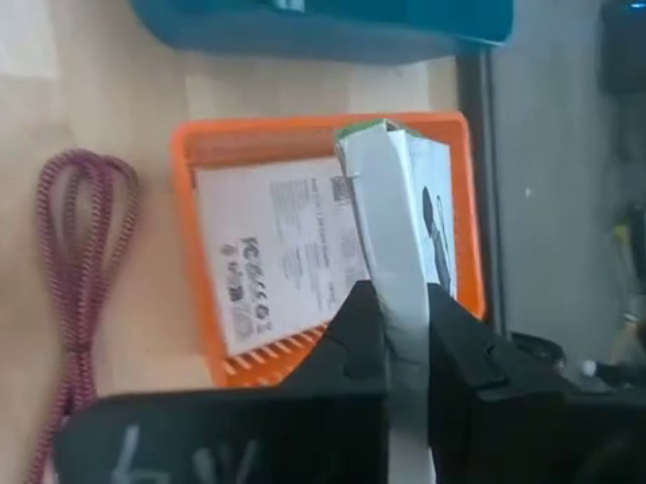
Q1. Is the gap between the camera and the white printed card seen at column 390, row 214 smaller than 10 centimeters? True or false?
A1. True.

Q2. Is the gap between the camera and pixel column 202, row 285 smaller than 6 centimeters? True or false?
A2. False.

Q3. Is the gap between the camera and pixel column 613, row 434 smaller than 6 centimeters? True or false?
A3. True.

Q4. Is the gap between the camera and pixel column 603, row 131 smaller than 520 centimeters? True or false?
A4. True.

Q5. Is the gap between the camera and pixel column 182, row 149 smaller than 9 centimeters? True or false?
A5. False.

